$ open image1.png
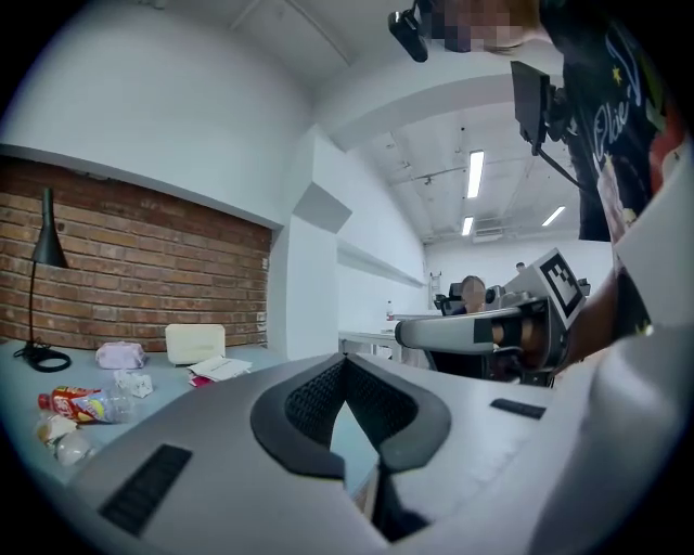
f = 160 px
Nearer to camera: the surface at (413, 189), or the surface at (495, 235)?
the surface at (413, 189)
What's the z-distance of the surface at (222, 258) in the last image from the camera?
0.69 meters
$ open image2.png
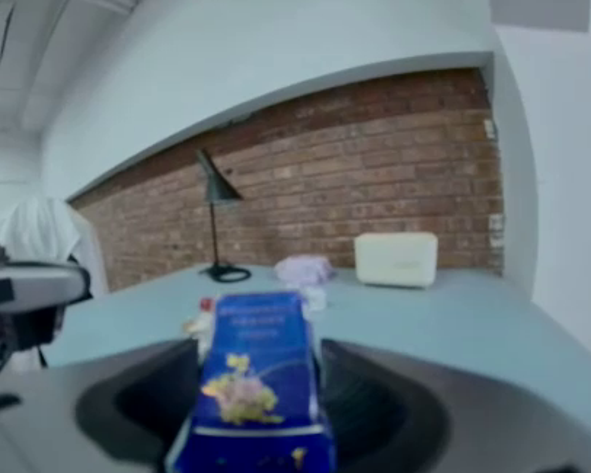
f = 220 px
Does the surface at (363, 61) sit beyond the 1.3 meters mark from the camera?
no
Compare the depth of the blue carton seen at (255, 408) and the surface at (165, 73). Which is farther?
the surface at (165, 73)
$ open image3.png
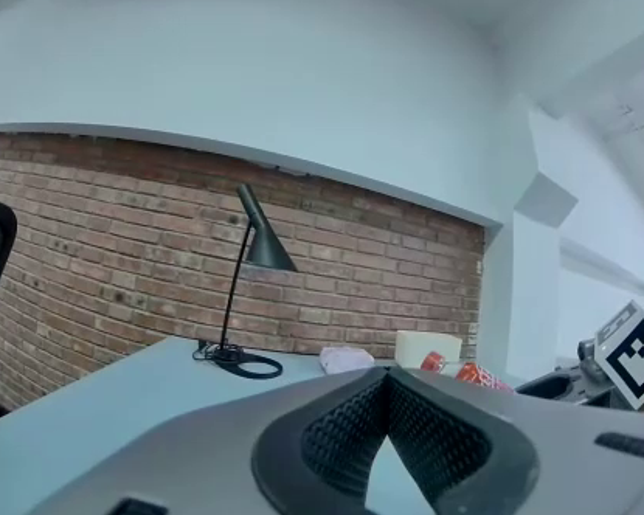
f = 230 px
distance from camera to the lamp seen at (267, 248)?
0.63 meters
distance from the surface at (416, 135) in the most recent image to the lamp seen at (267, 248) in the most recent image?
0.74 meters
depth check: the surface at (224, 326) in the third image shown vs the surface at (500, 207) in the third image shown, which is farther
the surface at (500, 207) in the third image shown
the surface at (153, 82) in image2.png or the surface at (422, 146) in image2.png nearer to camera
the surface at (422, 146) in image2.png
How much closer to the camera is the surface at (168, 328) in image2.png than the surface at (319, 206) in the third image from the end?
0.52 meters
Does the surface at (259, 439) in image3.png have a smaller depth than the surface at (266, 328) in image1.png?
yes
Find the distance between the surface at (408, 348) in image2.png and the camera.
0.31 meters
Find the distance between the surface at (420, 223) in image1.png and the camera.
4.15 meters
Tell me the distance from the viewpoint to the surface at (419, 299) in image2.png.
0.49 meters
